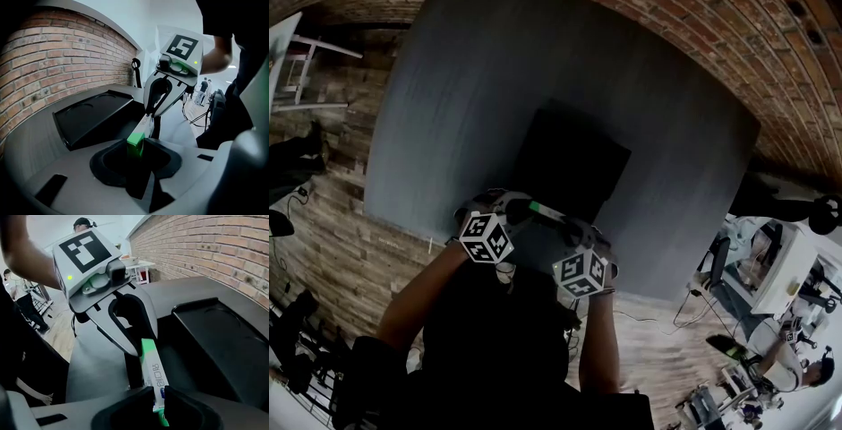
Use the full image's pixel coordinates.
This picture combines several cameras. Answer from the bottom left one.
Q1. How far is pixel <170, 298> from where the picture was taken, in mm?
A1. approx. 401 mm

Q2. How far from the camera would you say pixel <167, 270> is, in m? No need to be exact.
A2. approx. 1.18 m

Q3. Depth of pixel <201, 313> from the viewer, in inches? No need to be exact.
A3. approx. 7 in

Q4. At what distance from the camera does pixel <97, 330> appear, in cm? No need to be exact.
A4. approx. 34 cm

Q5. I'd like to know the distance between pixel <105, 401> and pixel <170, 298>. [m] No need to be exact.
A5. approx. 0.41 m

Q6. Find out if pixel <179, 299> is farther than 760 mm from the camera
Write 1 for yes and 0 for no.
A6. 0

